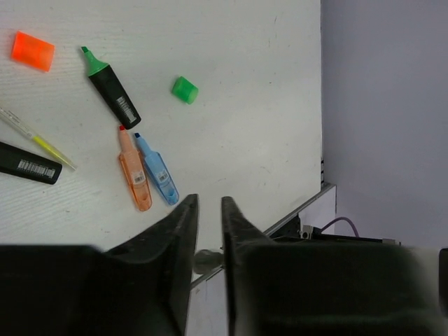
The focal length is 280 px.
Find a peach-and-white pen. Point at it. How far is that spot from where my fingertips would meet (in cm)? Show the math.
Where the fingertips would meet: at (208, 201), depth ≈ 14.9 cm
Peach-and-white pen: at (129, 157), depth ≈ 33.9 cm
Forward = object depth - fingertip depth = 33.9 - 14.9 = 19.0 cm
Right of the fingertips ≈ -10.4 cm
Down from the fingertips ≈ -3.3 cm
Distance = √(forward² + right² + down²) = √(19.0² + (-10.4)² + (-3.3)²) = 21.9 cm
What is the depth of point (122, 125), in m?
0.33
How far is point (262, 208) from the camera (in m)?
0.57
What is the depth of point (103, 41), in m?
0.30
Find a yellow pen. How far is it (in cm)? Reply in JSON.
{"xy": [43, 143], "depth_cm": 27.8}
